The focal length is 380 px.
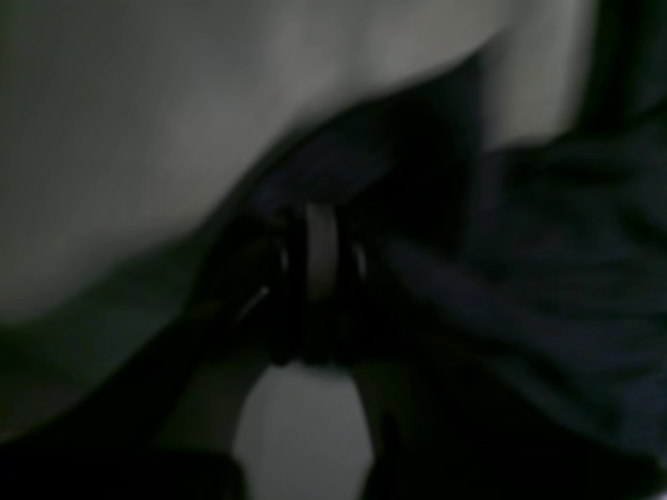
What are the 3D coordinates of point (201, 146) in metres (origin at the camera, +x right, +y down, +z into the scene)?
(-0.045, -0.035, 0.125)

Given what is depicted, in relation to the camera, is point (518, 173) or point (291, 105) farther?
point (518, 173)

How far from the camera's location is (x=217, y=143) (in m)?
0.127

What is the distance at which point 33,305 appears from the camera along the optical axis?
0.108m

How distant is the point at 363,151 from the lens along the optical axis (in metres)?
0.146

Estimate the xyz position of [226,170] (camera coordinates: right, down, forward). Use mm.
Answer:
(-38, -28, 130)

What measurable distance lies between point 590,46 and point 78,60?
0.239m

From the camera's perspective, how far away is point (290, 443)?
0.502 feet

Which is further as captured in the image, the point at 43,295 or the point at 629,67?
the point at 629,67

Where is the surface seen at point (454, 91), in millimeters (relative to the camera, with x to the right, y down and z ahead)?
(51, -68, 165)

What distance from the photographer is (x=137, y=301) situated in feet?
0.400

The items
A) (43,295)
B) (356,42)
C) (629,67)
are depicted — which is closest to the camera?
(43,295)

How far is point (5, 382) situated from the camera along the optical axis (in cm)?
11.3

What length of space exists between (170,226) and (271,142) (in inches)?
1.83

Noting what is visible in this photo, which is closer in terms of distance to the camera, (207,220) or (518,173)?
(207,220)

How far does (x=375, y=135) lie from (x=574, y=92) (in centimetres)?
12.6

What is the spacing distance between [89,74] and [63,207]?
0.134 feet

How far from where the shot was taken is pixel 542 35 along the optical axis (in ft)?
0.628

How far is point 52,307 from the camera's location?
0.363 feet

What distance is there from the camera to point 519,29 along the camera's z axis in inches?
7.24

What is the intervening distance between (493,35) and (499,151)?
53 mm

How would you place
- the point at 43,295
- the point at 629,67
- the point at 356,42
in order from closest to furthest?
the point at 43,295 < the point at 356,42 < the point at 629,67

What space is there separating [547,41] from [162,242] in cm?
20.3
